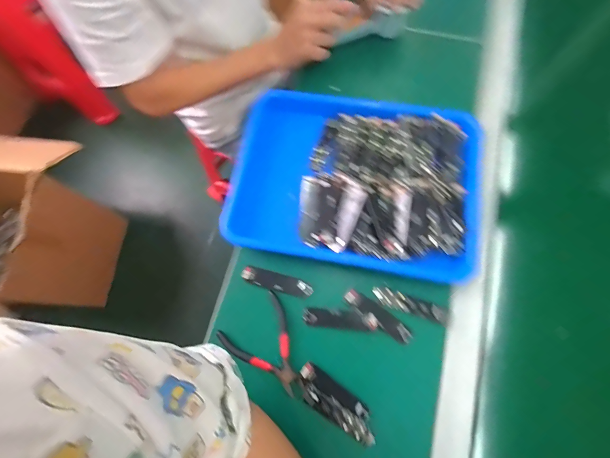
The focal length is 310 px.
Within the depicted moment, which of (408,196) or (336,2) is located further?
(336,2)

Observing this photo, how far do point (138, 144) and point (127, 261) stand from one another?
1.815ft

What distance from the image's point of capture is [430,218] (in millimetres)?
400

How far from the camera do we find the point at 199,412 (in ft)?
0.78

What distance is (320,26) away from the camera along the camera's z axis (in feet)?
1.53

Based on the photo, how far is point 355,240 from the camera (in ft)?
1.32

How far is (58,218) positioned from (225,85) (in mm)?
785

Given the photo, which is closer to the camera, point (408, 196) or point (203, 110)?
point (408, 196)

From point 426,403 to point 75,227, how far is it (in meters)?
1.12

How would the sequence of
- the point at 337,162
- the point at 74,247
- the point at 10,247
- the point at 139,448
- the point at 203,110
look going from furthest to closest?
the point at 74,247
the point at 10,247
the point at 203,110
the point at 337,162
the point at 139,448

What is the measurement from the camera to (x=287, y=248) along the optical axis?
1.391 feet

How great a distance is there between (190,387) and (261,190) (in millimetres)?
280

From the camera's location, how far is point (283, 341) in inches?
15.56

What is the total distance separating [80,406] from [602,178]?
71.8cm

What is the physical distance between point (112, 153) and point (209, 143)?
3.103ft

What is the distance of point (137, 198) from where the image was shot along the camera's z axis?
147.3 centimetres

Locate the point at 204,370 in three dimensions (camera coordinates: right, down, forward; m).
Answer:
(-0.087, 0.122, 0.267)

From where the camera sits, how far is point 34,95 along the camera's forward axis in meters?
1.28

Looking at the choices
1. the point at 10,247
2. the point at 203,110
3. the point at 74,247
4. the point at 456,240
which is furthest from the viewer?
the point at 74,247

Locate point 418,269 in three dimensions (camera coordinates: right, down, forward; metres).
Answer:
(0.144, 0.051, 0.391)

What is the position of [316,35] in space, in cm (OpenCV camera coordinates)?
(1.8, -29.7, 47.5)

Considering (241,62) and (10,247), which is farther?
(10,247)

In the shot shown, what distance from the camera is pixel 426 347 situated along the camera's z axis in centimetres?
39.1
